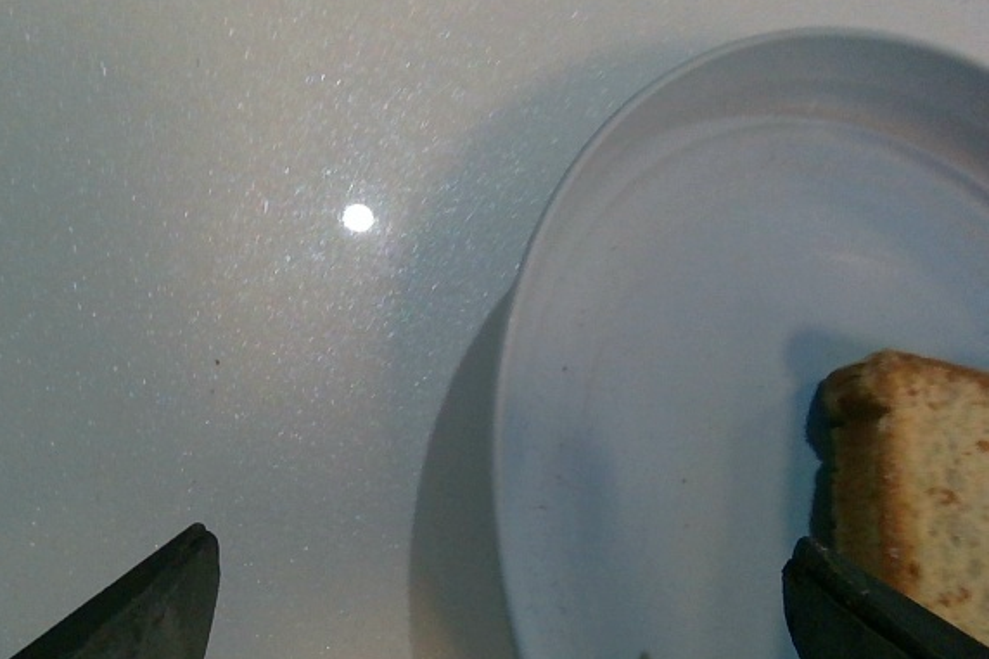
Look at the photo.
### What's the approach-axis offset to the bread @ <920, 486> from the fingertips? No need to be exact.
Looks like 3 centimetres.

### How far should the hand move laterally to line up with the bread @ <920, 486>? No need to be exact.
I'd say 8 centimetres to the right.

